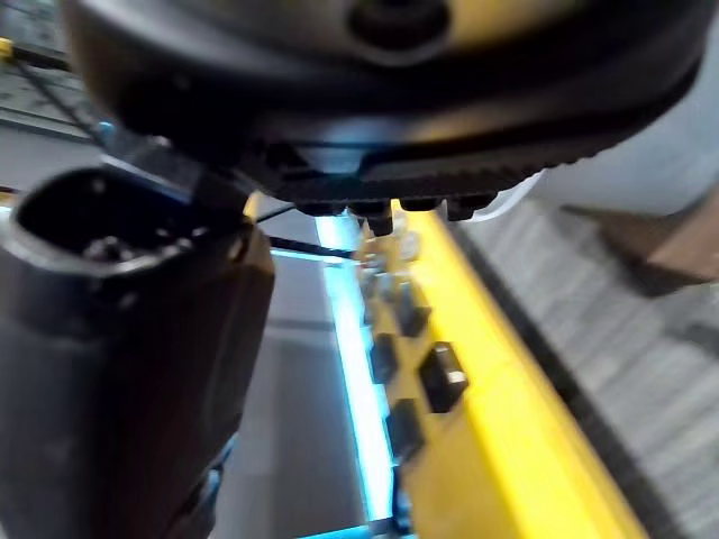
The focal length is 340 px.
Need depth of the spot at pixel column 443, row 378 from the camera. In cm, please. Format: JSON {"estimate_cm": 72.3}
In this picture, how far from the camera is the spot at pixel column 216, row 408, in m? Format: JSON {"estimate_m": 0.068}
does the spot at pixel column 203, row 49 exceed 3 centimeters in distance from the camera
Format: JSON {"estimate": true}
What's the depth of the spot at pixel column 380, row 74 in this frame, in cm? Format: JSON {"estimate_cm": 4.5}
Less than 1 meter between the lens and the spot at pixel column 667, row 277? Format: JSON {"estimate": true}
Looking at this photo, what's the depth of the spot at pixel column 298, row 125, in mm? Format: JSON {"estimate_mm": 51}
